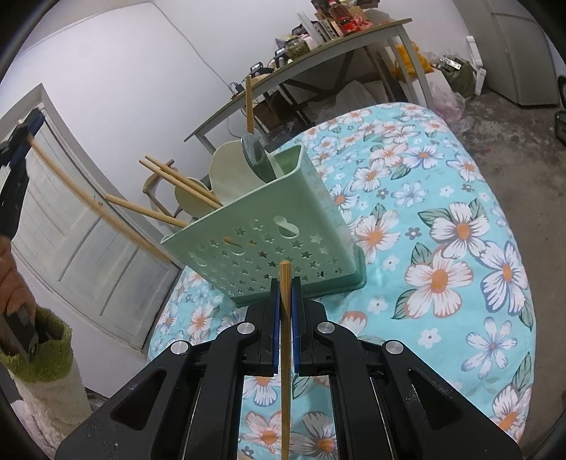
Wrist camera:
**farther from camera: the point at column 153, row 238 or the point at column 395, row 120?**
The point at column 153, row 238

**farther from camera: the point at column 295, row 318 or the point at column 397, row 393?**
The point at column 295, row 318

**farther from camera: the point at column 173, row 178 or the point at column 123, row 110?**
The point at column 123, row 110

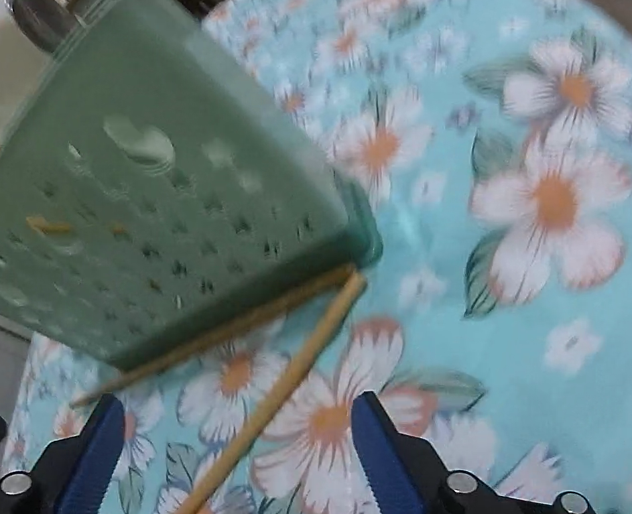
**farther from camera: the point at column 547, row 57 or the point at column 462, row 34?**
The point at column 462, row 34

**farther from camera: the point at column 15, row 23 or the point at column 307, row 290?**
The point at column 307, row 290

**farther from camera: the point at column 184, row 307 or the point at column 474, row 366?**
The point at column 184, row 307

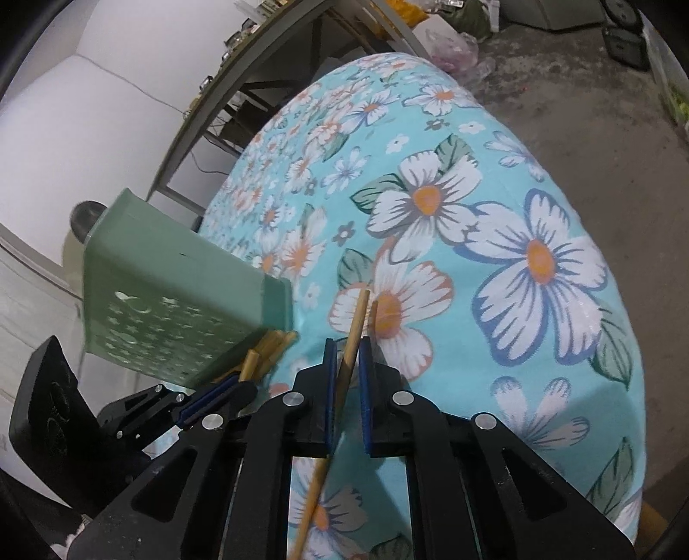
**farther from camera: the point at column 302, row 270 or the point at column 201, row 154?**
The point at column 201, row 154

**farther from camera: the point at column 307, row 394 or the point at column 190, row 222?**
The point at column 190, row 222

